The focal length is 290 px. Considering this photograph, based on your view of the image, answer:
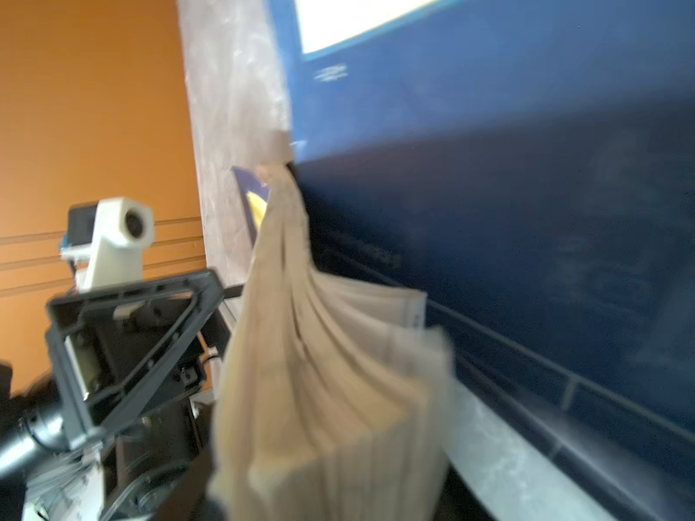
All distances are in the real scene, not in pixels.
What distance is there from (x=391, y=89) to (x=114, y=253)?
210 mm

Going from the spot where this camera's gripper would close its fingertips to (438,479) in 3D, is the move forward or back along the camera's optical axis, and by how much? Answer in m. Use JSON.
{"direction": "back", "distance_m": 0.028}

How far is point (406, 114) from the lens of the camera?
8.9 cm

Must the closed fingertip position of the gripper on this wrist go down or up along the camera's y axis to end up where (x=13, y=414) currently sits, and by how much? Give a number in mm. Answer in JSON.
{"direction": "down", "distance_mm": 39}

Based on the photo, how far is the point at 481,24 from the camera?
0.222 feet

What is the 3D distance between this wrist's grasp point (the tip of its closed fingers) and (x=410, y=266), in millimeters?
56

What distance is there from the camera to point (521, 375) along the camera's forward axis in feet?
0.268

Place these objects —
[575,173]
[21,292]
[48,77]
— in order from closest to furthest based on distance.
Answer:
1. [575,173]
2. [48,77]
3. [21,292]

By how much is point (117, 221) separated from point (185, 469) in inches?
8.23

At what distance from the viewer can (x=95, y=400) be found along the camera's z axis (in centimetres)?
12.0

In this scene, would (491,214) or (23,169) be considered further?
(23,169)

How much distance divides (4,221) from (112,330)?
1.410 feet

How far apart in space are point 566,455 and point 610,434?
0.018 metres

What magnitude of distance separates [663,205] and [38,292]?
0.640m

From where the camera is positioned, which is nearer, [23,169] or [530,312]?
[530,312]

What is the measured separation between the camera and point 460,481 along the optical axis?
67mm

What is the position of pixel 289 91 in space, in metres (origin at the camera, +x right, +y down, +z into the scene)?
(-0.027, -0.071, 0.128)

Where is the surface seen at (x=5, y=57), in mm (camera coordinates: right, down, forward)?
(-423, -236, 315)

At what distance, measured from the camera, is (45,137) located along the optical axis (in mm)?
358

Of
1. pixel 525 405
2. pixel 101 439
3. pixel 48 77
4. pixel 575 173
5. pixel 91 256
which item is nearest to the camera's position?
pixel 575 173

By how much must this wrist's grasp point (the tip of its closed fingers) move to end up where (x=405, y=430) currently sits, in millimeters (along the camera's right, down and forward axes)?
(22, -14, -29)

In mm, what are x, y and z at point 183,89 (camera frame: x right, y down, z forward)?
(-260, -253, 433)

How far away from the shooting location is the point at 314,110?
0.121 meters

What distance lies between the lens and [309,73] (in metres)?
0.117

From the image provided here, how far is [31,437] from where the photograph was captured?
15.7 cm

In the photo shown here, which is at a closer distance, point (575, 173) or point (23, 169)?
point (575, 173)

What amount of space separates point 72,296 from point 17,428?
10.4 cm
